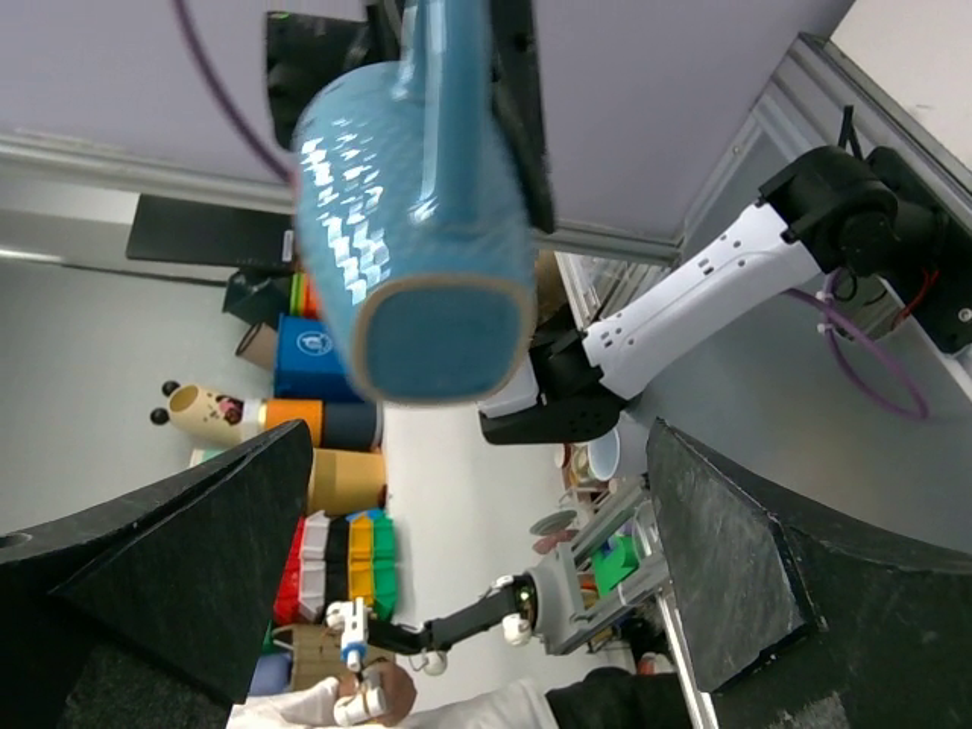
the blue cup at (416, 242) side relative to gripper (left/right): left
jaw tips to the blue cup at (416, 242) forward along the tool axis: 39 mm
